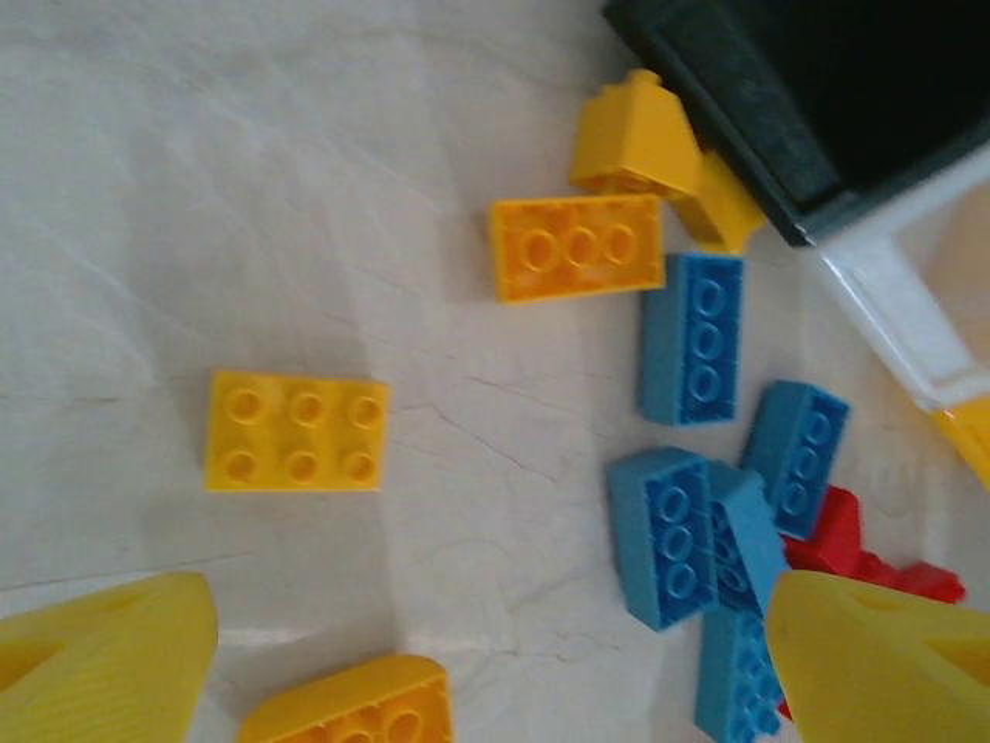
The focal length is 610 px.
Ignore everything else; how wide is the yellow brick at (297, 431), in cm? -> 3.1cm
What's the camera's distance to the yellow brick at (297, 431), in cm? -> 16.6cm
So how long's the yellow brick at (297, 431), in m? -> 0.047m
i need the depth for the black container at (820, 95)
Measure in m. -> 0.205m
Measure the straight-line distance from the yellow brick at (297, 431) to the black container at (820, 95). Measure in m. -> 0.203m
